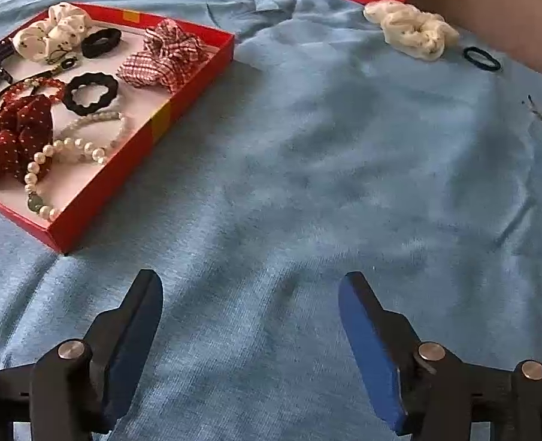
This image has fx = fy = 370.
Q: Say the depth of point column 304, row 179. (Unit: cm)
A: 27.2
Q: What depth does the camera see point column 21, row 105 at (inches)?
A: 8.9
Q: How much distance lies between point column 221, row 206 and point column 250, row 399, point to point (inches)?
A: 5.1
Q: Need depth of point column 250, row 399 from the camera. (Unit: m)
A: 0.181
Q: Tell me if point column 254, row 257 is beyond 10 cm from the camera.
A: Yep
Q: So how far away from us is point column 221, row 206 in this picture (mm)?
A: 250
